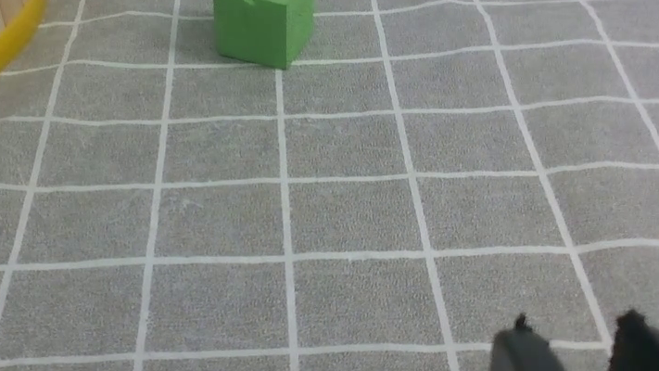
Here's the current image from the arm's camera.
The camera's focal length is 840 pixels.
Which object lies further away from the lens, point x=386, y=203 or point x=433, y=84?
Point x=433, y=84.

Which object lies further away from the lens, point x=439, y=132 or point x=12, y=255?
Point x=439, y=132.

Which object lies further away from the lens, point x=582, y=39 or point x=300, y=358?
Point x=582, y=39.

